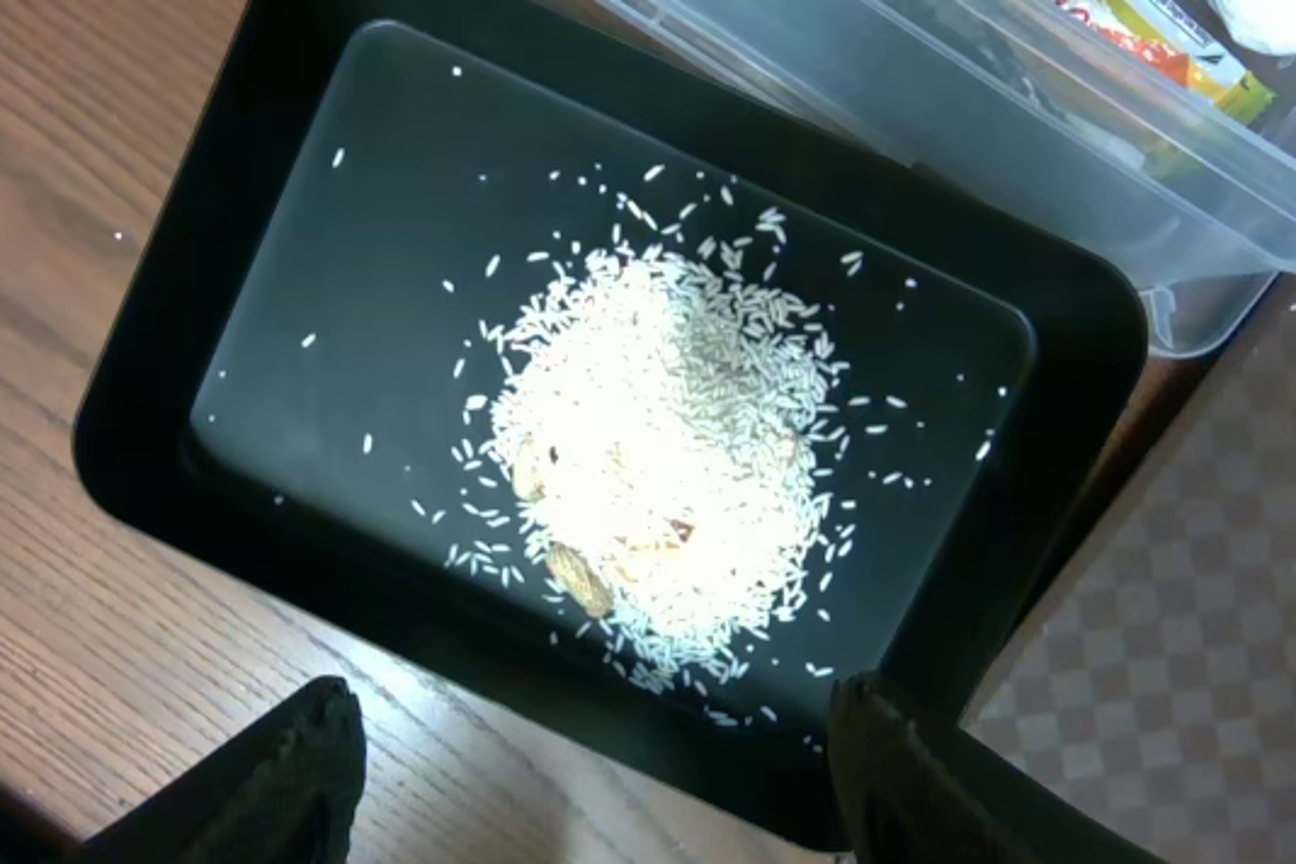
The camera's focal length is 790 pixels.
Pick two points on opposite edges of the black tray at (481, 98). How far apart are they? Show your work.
Physical span ≈ 27.5 cm
Edge pixels: (172, 191), (1028, 589)
Span in the image = √((1028 − 172)² + (589 − 191)²) = 944 px
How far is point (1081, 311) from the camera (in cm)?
23.2
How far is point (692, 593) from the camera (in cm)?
26.2
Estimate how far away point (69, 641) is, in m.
0.280
